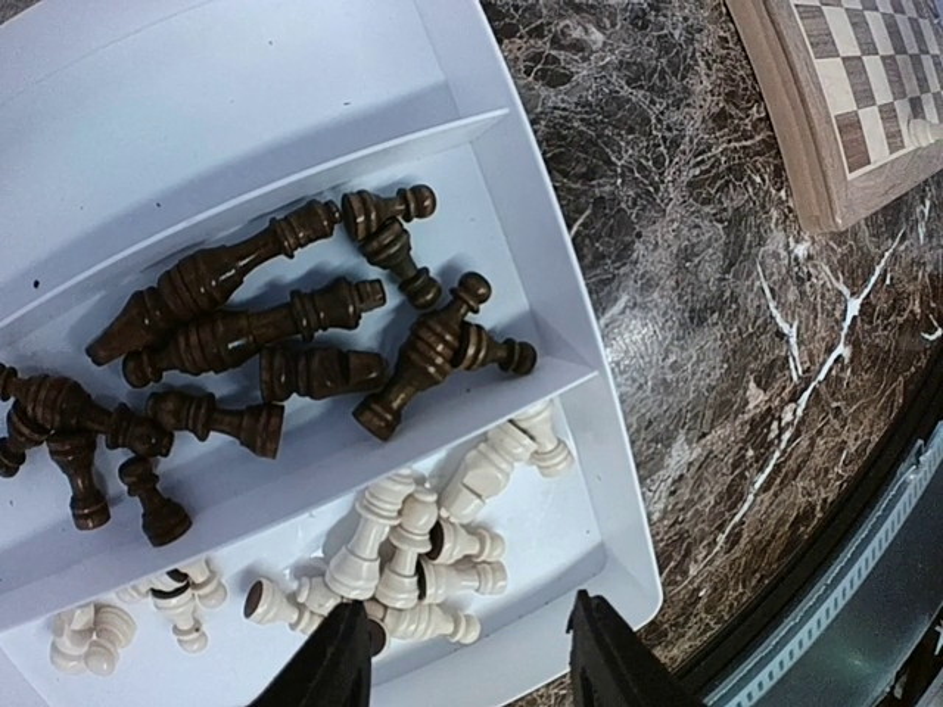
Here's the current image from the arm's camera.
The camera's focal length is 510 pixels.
> Q: lateral offset of the white tray @ 184,118 from the end effector's fingertips.
left: 87 millimeters
> What is the distance that the fingertips are from the chessboard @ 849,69?
305 millimeters
> gripper pushed 190 millimeters where it points... still short of the white tray @ 184,118?
no
